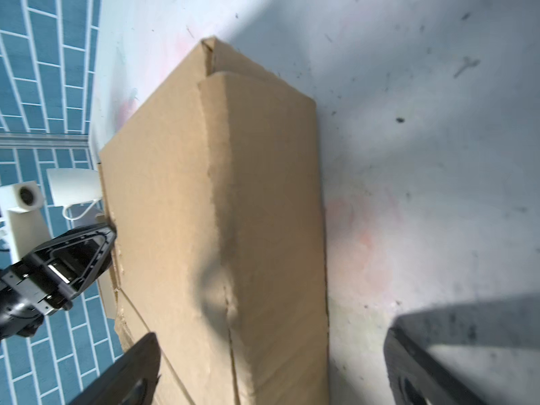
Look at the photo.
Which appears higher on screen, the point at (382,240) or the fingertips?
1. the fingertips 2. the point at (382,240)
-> 2
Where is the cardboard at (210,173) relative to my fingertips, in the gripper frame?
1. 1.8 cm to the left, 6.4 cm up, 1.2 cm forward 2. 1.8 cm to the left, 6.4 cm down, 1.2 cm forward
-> 1
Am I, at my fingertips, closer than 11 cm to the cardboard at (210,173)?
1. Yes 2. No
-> 1
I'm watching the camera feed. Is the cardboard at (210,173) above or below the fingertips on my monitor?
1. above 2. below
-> 1
